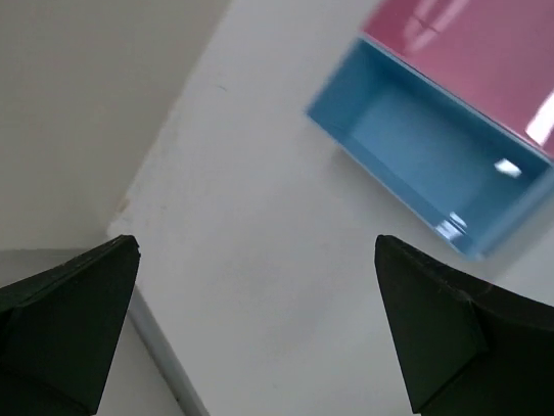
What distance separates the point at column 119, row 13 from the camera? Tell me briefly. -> Measured from the camera, the point at column 119, row 13 is 417 millimetres away.
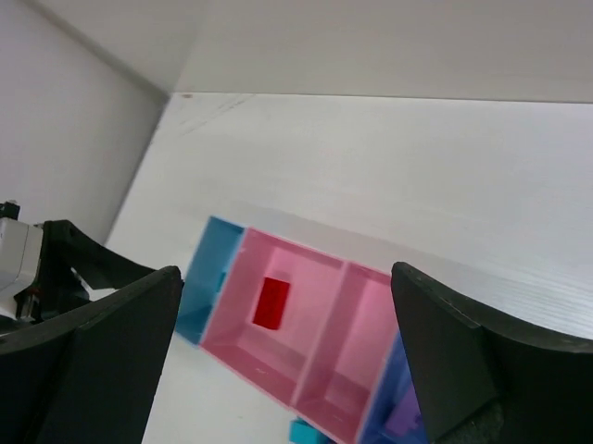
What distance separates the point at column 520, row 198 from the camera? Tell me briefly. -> Measured from the camera, the point at column 520, row 198 is 390 millimetres away.
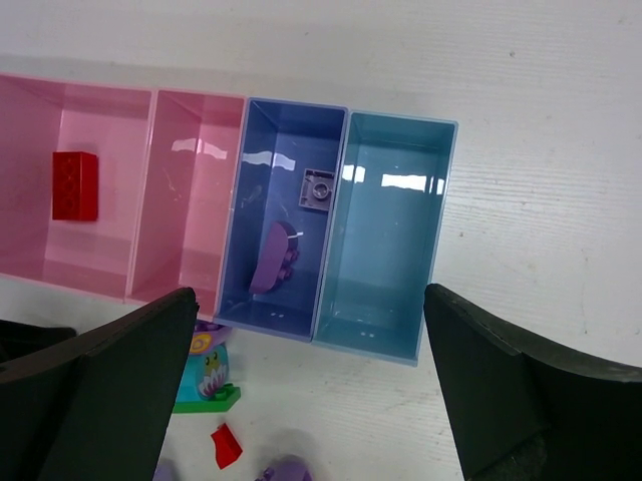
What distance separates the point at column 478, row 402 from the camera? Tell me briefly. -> Measured from the camera, the point at column 478, row 402 is 97 millimetres away.
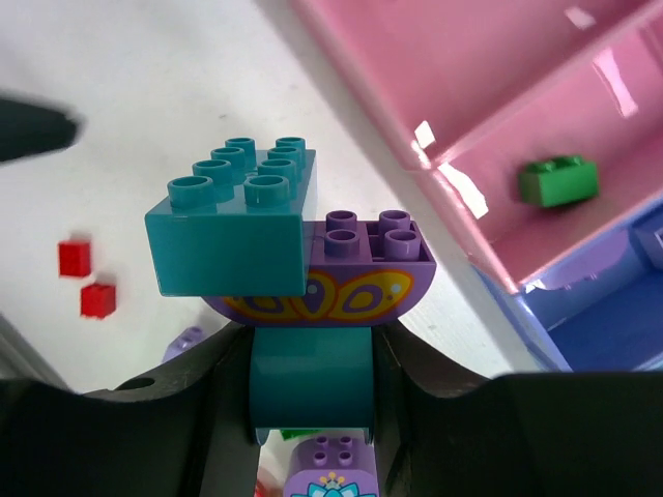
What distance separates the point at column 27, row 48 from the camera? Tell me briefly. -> Measured from the camera, the point at column 27, row 48 is 257 millimetres away.
